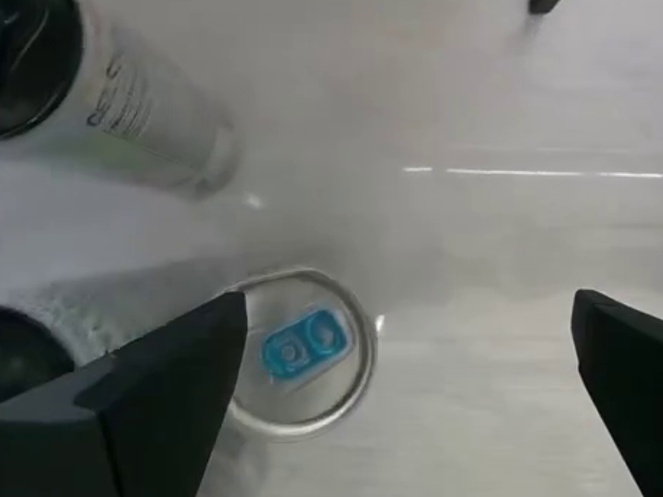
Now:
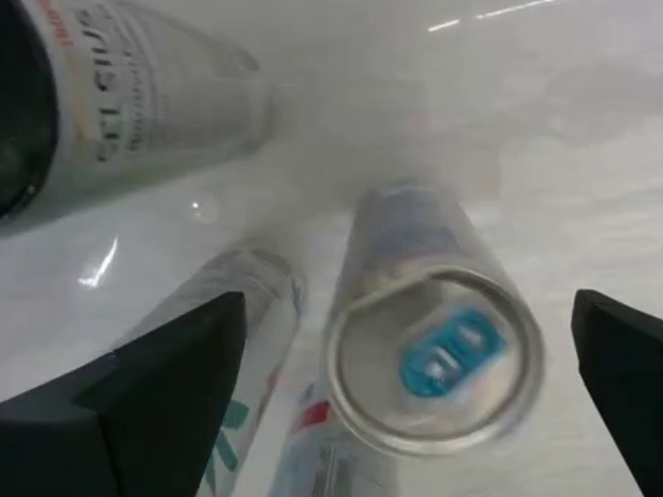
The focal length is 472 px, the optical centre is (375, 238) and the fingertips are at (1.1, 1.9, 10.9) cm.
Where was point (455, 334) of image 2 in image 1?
[310, 326]
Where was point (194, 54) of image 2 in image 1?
[181, 92]
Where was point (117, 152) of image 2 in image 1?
[101, 124]
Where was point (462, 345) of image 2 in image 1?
[315, 337]
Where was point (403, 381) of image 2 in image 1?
[262, 357]
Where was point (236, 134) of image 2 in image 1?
[195, 168]
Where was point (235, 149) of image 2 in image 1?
[190, 183]
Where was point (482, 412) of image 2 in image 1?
[322, 403]
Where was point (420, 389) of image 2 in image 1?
[274, 367]
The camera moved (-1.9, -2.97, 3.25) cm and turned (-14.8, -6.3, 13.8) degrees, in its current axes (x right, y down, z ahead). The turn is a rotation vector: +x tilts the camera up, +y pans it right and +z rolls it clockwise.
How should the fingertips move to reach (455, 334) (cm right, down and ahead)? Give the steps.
In image 1: (310, 326)
Lens distortion: small
Without the rotation = (310, 326) rotated by (14.8, 6.3, -13.8) degrees = (371, 210)
Disparity in y = 210 - 334 = -124 px
Pixels from centre = 210 - 238 = -28 px
Depth = (focal length * move down - pixels from centre * move ahead) / disparity = (472 * (-2.97) - (-28) * 3.25) / (-124) = (-1401.84 - (-91)) / (-124) = -1310.84 / (-124) = 10.6 cm
Right of the camera = (x - centre x) * depth / focal length = (455 - 375) * 10.6 / 472 = 1.8 cm
Down from the camera = (y - centre y) * depth / focal length = (334 - 238) * 10.6 / 472 = 2.2 cm
Offset = (right, down, depth) - fingertips = (1.8, 2.2, 10.6) - (1.1, 1.9, 10.9) = (0.7, 0.3, -0.3) cm
Would closing now pinch that exact spot? yes
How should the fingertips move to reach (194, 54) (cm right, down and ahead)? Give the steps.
In image 1: (181, 92)
Lens distortion: small
Without the rotation = (181, 92) rotated by (14.8, 6.3, -13.8) degrees = (176, 6)
Disparity in y = 6 - 54 = -48 px
Pixels from centre = 6 - 238 = -232 px
Depth = (focal length * move down - pixels from centre * move ahead) / disparity = (472 * (-2.97) - (-232) * 3.25) / (-48) = (-1401.84 - (-754)) / (-48) = -647.84 / (-48) = 13.5 cm
Right of the camera = (x - centre x) * depth / focal length = (194 - 375) * 13.5 / 472 = -5.2 cm
Down from the camera = (y - centre y) * depth / focal length = (54 - 238) * 13.5 / 472 = -5.3 cm
Offset = (right, down, depth) - fingertips = (-5.2, -5.3, 13.5) - (1.1, 1.9, 10.9) = (-6.3, -7.2, 2.6) cm
Would closing now pinch that exact spot? no
